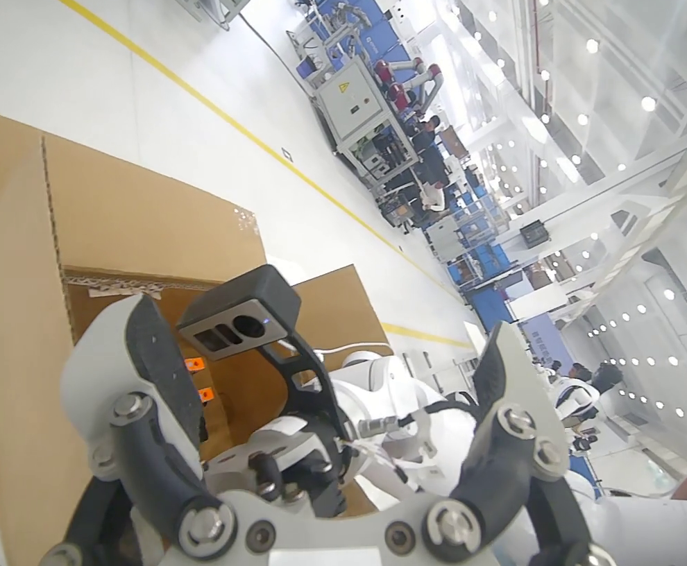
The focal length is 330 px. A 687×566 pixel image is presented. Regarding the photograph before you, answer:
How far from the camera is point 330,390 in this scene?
232mm

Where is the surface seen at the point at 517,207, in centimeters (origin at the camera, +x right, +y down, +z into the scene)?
(388.0, -169.3, 751.1)

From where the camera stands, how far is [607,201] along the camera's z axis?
20.748 feet

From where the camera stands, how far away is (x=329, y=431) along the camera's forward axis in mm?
224

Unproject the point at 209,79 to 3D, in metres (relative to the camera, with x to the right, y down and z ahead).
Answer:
(-0.993, -1.505, 2.480)

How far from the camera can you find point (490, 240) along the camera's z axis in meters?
7.144

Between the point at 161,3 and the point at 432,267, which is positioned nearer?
the point at 161,3

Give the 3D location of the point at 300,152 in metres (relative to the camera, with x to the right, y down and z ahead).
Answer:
(-0.440, -1.313, 3.435)

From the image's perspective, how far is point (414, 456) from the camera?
0.997 ft

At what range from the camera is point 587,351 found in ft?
22.913

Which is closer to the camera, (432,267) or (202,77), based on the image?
(202,77)

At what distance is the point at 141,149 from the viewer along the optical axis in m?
1.519

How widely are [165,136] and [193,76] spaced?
881 mm

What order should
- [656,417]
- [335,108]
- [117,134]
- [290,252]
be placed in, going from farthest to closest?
1. [656,417]
2. [335,108]
3. [290,252]
4. [117,134]

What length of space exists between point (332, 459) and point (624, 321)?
28.903ft

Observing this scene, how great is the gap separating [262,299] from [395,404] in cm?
17.6

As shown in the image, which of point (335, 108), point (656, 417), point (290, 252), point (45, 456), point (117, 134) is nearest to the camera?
point (45, 456)

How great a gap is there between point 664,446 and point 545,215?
4866mm

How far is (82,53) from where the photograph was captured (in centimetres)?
147.4

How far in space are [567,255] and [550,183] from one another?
1608mm

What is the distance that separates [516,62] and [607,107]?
199.8 cm

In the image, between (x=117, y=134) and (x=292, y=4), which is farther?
(x=292, y=4)

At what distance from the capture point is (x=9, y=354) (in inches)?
7.00
